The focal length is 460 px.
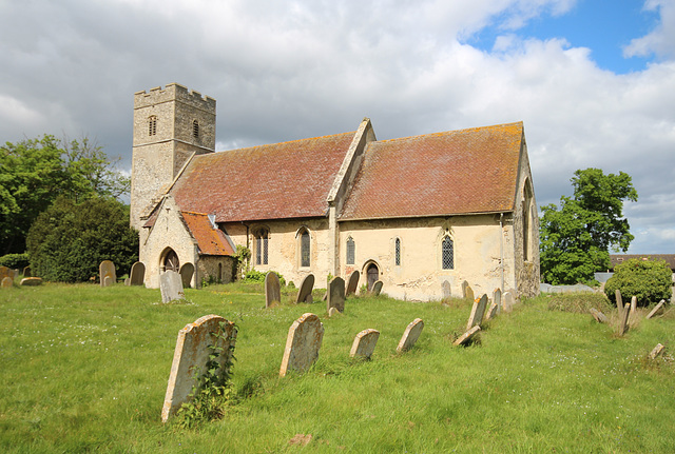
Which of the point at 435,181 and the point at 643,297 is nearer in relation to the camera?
the point at 643,297

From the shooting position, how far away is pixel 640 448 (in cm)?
497

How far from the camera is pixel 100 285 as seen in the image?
65.7 feet

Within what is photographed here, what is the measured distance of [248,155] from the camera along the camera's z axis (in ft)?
96.3

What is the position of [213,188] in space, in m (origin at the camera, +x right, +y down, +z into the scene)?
(-7.36, -2.32, 27.55)

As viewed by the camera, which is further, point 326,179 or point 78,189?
point 78,189

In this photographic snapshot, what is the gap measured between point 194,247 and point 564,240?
1077 inches

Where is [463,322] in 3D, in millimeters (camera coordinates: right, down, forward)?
(3197, 2434, 11758)

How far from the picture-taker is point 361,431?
489cm

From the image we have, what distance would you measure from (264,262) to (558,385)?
18587mm

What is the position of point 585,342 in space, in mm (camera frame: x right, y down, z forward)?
(5618, 2624, 10484)

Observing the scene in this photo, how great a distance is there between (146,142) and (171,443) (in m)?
30.8

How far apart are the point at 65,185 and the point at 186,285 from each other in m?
23.2

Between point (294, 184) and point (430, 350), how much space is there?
1719 cm

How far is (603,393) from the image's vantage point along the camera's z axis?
6.79 metres

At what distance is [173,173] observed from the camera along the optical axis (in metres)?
30.5

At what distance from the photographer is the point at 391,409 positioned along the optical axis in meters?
5.51

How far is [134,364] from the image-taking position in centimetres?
695

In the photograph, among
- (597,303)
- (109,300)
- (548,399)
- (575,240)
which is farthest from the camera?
(575,240)

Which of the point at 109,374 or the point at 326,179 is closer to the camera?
the point at 109,374

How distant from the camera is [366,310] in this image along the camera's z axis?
14.3 metres

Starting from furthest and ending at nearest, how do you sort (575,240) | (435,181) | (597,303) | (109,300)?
(575,240)
(435,181)
(597,303)
(109,300)

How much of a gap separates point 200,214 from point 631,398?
2173 cm
